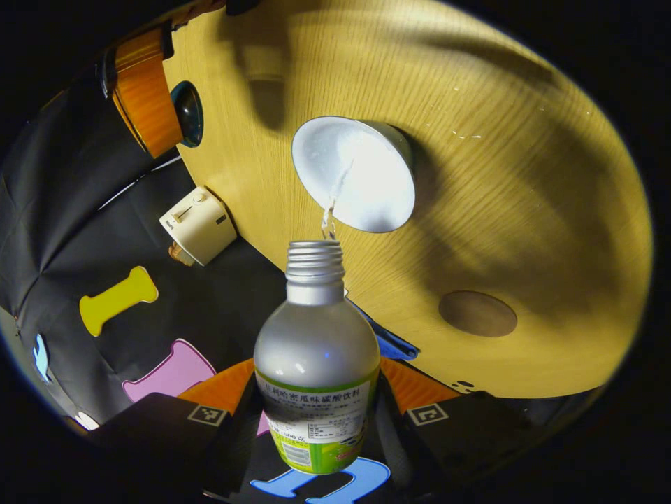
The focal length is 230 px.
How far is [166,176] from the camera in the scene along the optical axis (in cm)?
47.2

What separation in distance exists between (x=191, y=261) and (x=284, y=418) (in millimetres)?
558

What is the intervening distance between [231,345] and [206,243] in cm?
30.0

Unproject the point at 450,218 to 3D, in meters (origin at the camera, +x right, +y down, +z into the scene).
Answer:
(0.091, -0.030, 0.158)

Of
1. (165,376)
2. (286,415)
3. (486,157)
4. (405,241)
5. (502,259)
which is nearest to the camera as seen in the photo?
(286,415)

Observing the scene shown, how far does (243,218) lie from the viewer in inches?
18.59

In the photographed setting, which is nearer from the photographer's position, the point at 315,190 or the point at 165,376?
the point at 315,190

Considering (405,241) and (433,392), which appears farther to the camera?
(405,241)

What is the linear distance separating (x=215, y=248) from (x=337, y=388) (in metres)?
0.577

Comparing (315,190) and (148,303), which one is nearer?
(315,190)

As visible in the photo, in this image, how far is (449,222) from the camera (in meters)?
0.162

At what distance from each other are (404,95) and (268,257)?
20.32 inches

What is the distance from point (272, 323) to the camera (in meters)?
0.092

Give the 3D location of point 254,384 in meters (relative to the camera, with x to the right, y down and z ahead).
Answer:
(-0.040, 0.077, 0.090)

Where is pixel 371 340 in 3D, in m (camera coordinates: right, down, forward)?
(0.017, 0.045, 0.092)

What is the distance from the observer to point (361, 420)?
82 millimetres

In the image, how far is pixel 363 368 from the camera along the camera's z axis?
83 mm

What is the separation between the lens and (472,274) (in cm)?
18.1

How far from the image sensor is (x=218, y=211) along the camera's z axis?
0.499 metres

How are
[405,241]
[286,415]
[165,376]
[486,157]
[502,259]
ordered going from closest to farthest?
[286,415]
[486,157]
[502,259]
[405,241]
[165,376]

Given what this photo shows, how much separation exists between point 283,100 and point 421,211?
6.53 inches

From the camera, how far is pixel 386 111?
0.121 m

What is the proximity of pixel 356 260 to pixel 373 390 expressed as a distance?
0.220m
